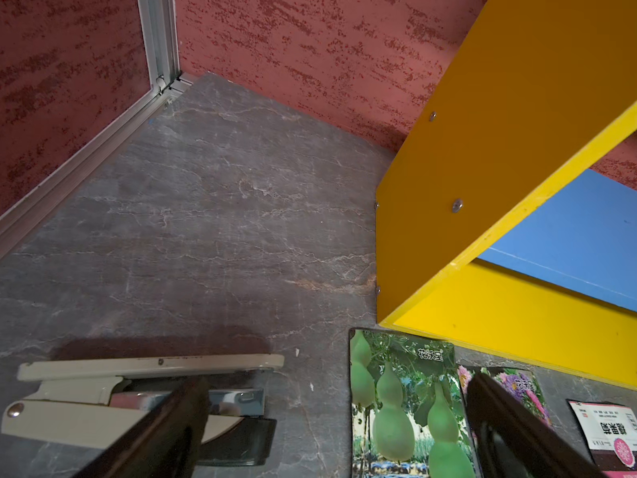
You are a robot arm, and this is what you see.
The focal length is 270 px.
Operator: is the cream stapler near x=133, y=397 left of the jaws
Robot: Yes.
Operator: Give the end-effector-frame move to the gourd packet near x=405, y=409, all three parts. Answer in a sentence.
Robot: It needs 0.061 m to the right, 0.152 m down and 0.088 m forward.
Operator: Along the direction of approach, how far does the cream stapler near x=133, y=397 lie ahead of the tips? Tell me briefly.
Robot: The cream stapler near x=133, y=397: 0.046 m.
Operator: Determine the vertical component, in the gripper camera image, of the cream stapler near x=133, y=397's offset from the gripper's pointing line. Answer in a sentence.
Robot: You need 0.073 m down.
